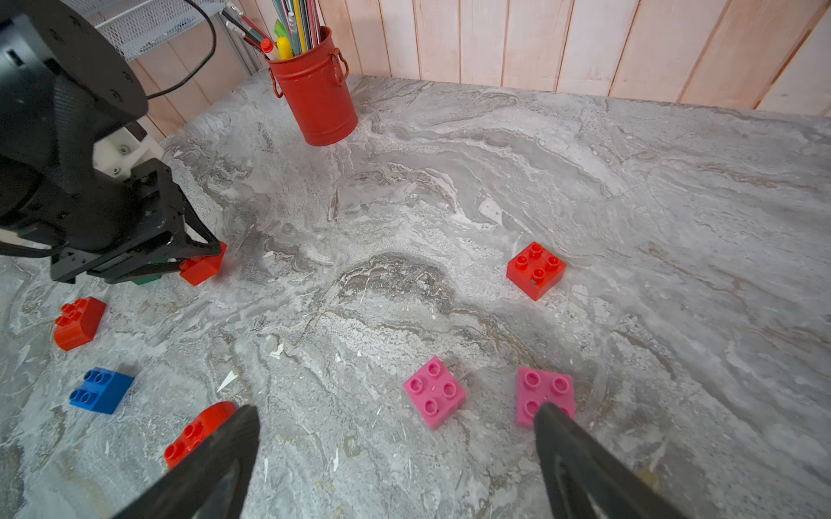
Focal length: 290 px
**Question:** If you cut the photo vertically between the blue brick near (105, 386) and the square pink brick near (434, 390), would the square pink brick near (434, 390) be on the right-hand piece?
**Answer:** Yes

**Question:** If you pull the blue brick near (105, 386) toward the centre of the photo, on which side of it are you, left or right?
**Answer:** Right

